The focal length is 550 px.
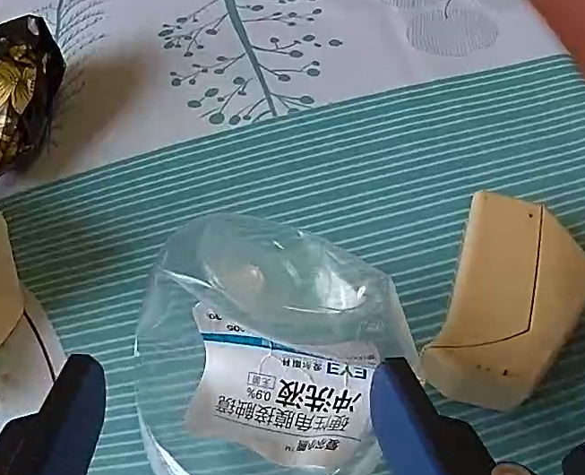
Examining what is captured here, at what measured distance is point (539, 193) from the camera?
18.8cm

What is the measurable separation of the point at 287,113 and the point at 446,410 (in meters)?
0.131

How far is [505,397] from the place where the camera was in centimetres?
13.7

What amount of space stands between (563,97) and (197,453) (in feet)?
0.637

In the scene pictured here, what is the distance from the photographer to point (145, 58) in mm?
255

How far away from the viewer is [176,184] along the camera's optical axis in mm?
212

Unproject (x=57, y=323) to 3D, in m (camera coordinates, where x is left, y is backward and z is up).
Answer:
(0.086, -0.189, -0.032)

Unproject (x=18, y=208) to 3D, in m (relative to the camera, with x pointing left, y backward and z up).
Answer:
(0.118, -0.218, 0.013)

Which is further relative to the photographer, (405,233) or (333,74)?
(333,74)

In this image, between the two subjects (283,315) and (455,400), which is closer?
(283,315)

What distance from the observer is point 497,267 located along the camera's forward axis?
148 mm

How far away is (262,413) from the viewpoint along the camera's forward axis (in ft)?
0.391

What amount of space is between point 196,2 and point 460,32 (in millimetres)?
138

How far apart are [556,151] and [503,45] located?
62 mm

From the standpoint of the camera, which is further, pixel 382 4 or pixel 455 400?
pixel 382 4

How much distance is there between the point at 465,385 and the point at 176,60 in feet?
0.637

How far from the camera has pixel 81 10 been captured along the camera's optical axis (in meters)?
0.290

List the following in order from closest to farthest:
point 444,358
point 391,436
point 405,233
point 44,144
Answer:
1. point 391,436
2. point 444,358
3. point 405,233
4. point 44,144

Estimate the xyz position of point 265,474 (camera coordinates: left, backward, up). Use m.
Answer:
(0.005, -0.119, -0.054)

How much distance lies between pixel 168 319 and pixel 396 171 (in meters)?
0.108

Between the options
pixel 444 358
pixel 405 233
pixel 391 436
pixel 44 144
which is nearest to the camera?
pixel 391 436

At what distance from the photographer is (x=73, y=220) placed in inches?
8.32

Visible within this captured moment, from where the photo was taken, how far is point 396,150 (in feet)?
0.674
